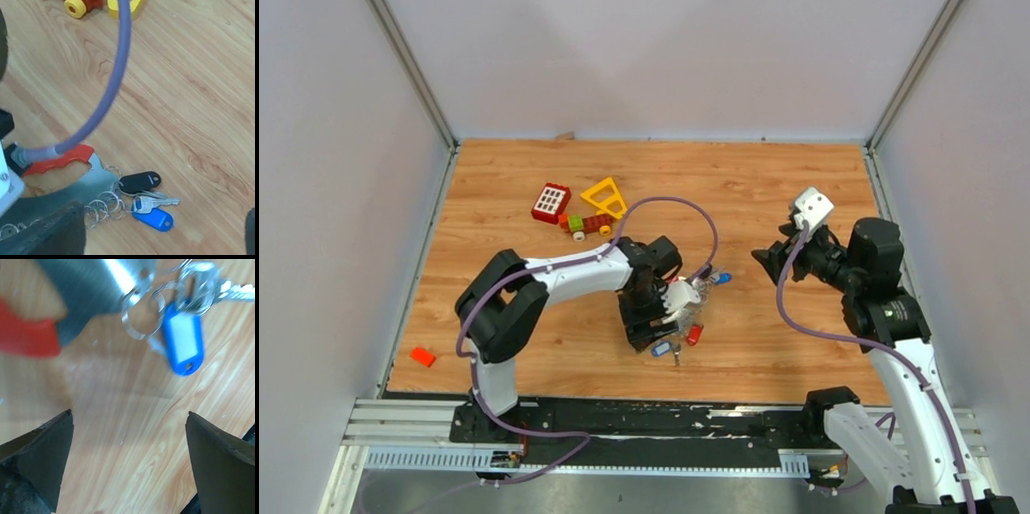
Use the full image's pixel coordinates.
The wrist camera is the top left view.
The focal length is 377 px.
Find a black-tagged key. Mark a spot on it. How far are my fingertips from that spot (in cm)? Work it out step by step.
Where the fingertips would meet: pixel (164, 212), depth ≈ 14.9 cm
Black-tagged key: pixel (140, 181), depth ≈ 42.2 cm
Forward = object depth - fingertip depth = 42.2 - 14.9 = 27.3 cm
Right of the fingertips ≈ -3.8 cm
Down from the fingertips ≈ -0.2 cm
Total distance = √(forward² + right² + down²) = √(27.3² + (-3.8)² + (-0.2)²) = 27.6 cm
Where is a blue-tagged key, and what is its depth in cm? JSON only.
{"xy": [154, 219], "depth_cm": 41.1}
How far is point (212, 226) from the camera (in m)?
0.421
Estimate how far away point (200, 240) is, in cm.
41.2
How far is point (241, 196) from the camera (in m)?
0.440
